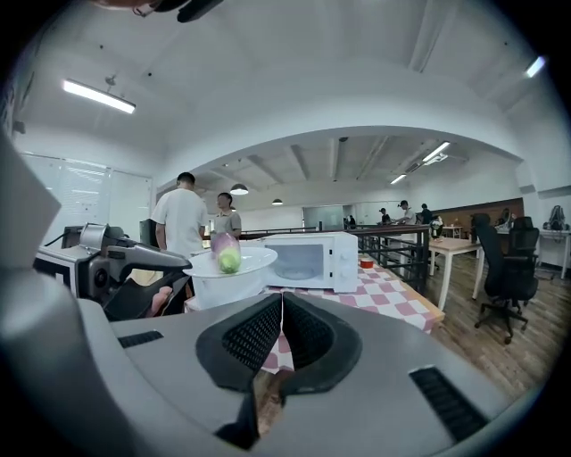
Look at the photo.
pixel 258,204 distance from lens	593 cm.
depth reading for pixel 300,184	566 cm.
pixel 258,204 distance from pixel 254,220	74 cm.
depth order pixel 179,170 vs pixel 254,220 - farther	Pixel 254,220.
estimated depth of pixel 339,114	128 cm.
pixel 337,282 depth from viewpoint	51 cm.
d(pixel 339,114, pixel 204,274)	192 cm.
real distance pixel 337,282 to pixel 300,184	552 cm.
